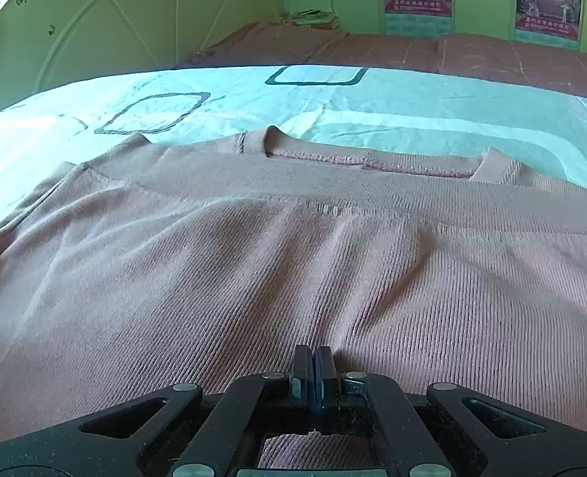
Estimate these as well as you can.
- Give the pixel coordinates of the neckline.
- <367, 158>
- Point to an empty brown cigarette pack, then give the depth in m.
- I don't see the empty brown cigarette pack anywhere in the frame.
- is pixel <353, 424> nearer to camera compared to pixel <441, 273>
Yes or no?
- Yes.
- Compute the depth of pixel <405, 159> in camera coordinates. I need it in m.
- 0.270 m.
